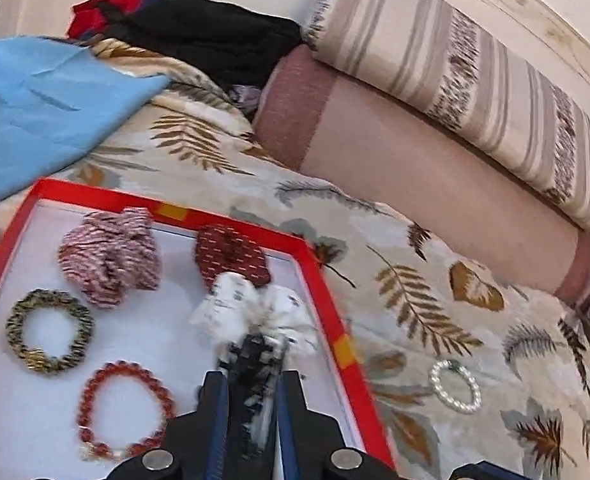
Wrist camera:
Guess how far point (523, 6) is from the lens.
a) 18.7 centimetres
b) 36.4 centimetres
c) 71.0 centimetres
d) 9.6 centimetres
c
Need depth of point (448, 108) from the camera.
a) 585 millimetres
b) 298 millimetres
a
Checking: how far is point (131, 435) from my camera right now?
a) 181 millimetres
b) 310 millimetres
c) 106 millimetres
a
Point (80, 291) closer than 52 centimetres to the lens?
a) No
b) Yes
b
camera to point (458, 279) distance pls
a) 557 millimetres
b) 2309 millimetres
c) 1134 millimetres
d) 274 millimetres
a
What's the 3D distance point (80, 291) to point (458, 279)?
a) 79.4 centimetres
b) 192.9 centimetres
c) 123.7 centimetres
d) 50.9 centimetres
d
